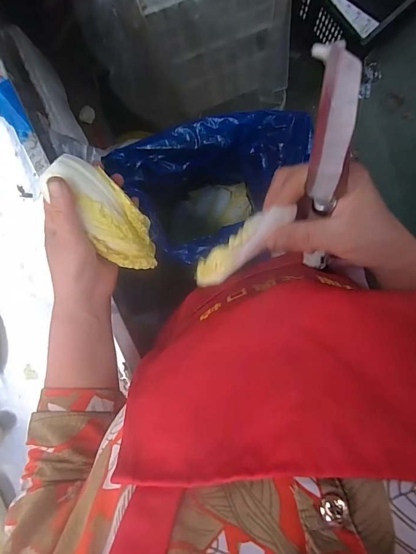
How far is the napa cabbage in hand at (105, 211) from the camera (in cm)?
34.1
